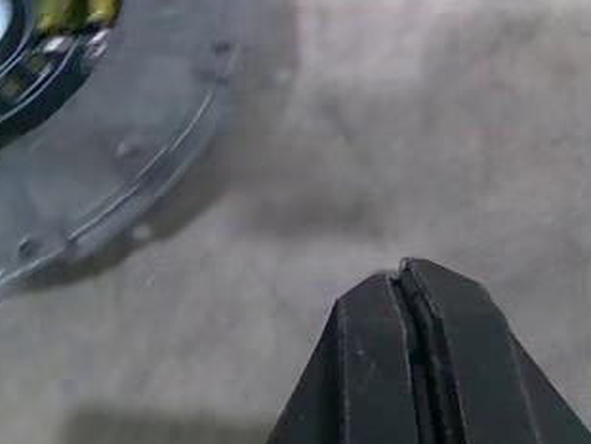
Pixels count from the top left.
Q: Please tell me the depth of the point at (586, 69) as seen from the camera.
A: 5.0 inches
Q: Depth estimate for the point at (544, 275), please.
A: 4.5 inches
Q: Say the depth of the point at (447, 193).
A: 4.8 inches
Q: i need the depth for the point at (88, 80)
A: 4.9 inches
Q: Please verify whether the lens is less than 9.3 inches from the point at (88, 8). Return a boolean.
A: true
